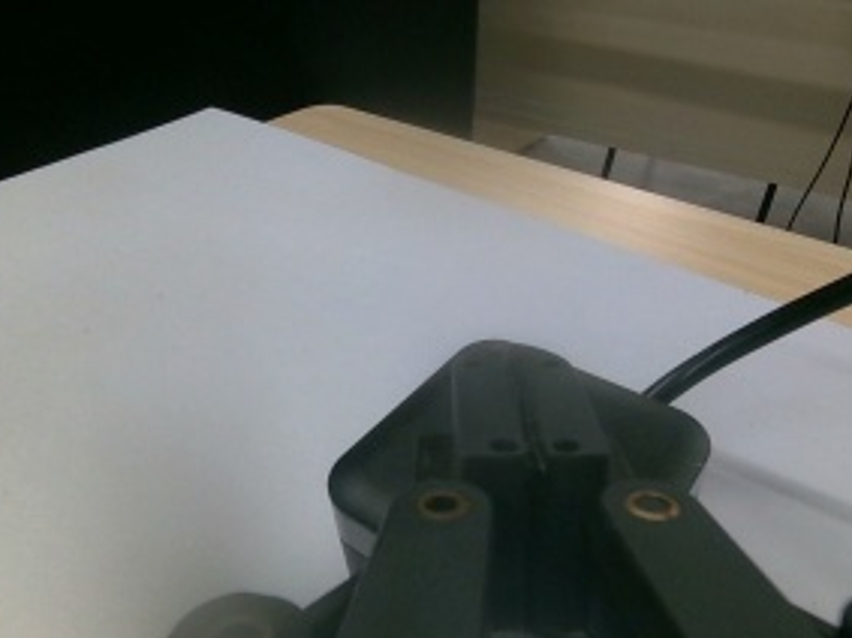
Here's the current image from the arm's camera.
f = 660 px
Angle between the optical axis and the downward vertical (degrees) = 54 deg
